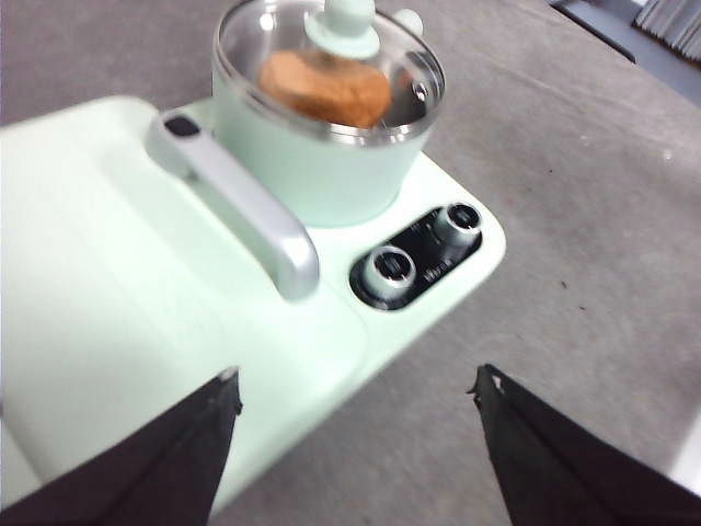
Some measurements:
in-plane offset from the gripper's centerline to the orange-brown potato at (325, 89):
0.9 inches to the left, then 2.5 inches up
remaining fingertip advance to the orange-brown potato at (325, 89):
9.6 inches
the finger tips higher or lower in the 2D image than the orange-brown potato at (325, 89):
lower
